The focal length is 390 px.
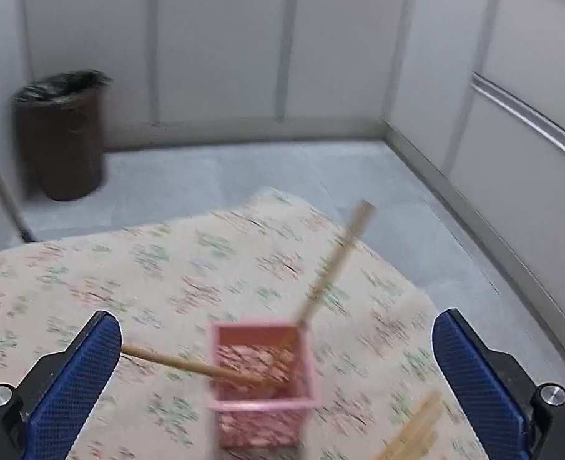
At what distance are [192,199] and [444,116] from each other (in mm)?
762

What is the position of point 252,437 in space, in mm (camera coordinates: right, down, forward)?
(-24, 173, 287)

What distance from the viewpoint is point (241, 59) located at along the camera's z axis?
1.080m

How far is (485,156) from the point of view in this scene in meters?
0.887

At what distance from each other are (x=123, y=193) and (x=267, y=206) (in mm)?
622

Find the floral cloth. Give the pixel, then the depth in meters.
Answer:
(61,300), 0.388 meters

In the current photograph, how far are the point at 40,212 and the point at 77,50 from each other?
1.562 ft

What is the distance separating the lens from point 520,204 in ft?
2.592

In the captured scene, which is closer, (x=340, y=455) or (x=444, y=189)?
(x=340, y=455)

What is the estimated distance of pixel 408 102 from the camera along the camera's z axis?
46.72 inches

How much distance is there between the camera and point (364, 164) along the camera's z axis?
1.260 m

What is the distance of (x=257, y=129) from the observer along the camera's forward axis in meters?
1.258

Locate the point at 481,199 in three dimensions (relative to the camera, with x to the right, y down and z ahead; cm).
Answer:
(52.9, -7.5, 92.4)

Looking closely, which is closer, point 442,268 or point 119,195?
point 442,268

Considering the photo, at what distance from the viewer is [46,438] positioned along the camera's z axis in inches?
2.46

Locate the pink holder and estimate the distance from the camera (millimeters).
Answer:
(264, 385), 290 millimeters

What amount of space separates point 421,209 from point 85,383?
1.110 metres

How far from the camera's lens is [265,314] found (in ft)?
1.360

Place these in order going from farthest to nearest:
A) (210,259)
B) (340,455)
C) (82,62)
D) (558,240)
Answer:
(82,62), (558,240), (210,259), (340,455)
